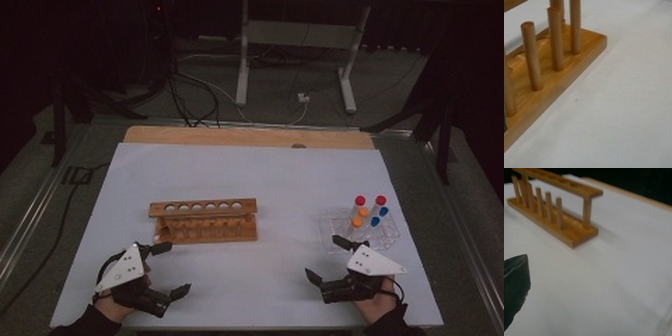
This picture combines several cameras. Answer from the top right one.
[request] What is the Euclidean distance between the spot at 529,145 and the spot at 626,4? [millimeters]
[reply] 262 mm
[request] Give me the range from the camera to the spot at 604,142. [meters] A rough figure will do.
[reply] 0.20 m
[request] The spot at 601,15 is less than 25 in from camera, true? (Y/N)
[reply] Y
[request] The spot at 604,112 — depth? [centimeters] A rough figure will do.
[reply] 22 cm
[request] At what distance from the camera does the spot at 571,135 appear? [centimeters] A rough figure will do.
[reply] 20 cm
